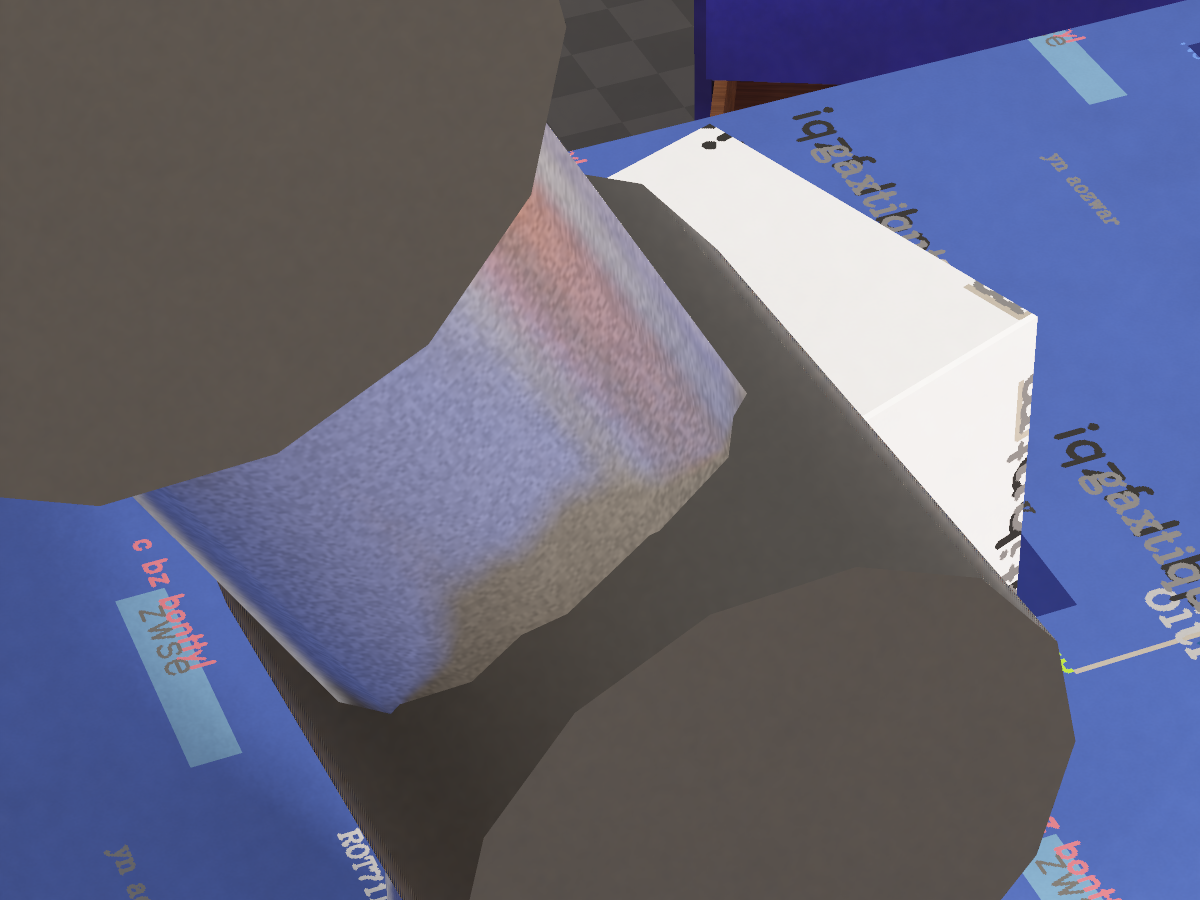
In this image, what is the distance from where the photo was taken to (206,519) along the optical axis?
0.475m

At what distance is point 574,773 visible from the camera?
1.606 feet

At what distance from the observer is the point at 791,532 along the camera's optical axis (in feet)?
1.628

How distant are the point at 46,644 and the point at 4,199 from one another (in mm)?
446

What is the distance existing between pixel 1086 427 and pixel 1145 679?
0.308 ft

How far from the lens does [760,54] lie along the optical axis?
2092 millimetres

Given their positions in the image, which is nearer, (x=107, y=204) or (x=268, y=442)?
(x=107, y=204)

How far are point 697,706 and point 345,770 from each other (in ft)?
0.218

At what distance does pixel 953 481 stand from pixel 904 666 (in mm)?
172

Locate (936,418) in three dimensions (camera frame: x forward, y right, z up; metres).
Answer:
(0.661, 0.064, 0.006)

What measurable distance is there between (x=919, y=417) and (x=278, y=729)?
211 mm

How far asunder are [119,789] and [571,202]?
344mm

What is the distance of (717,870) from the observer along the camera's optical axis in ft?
1.691

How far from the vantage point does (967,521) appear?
686 millimetres

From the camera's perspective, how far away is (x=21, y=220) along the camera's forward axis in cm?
39.5

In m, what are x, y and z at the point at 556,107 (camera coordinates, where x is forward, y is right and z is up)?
(2.632, -0.033, 0.259)

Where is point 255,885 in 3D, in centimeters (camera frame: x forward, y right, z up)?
(76.4, -7.6, -9.6)

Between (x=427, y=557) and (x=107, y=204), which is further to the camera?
(x=427, y=557)

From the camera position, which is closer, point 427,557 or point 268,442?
point 268,442

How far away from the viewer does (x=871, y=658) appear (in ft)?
1.651

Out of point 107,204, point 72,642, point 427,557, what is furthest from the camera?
point 72,642

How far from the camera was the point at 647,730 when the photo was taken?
0.491 meters

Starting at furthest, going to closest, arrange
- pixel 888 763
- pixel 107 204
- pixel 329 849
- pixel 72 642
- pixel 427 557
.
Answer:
pixel 72 642
pixel 329 849
pixel 888 763
pixel 427 557
pixel 107 204
